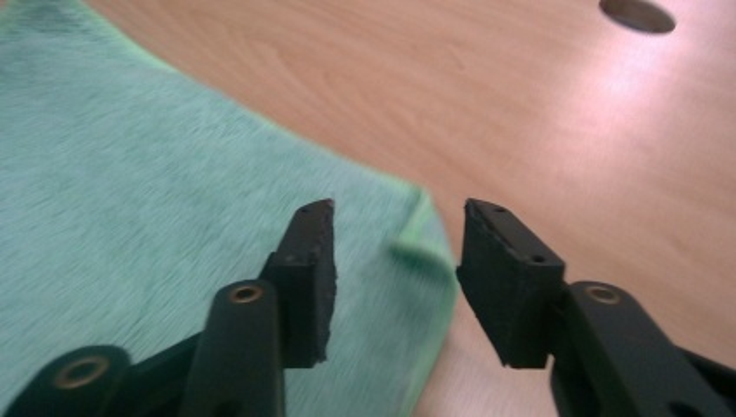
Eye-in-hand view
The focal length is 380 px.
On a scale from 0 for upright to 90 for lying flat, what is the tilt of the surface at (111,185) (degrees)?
90 degrees
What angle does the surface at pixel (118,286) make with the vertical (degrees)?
90 degrees
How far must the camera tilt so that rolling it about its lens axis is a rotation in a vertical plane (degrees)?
56 degrees
